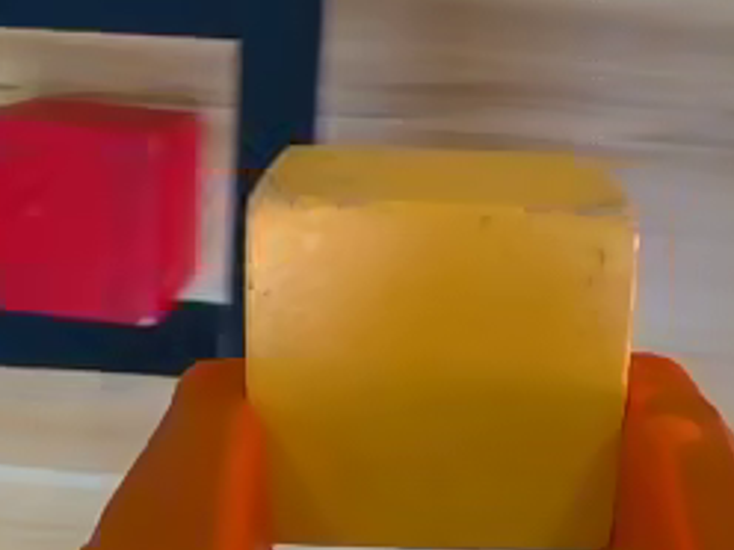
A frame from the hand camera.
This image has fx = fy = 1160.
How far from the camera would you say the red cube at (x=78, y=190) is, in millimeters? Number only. 233
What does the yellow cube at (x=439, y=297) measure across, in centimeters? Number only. 4.2
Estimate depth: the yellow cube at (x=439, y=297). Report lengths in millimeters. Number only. 125
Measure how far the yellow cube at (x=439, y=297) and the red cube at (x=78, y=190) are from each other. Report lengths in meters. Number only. 0.129
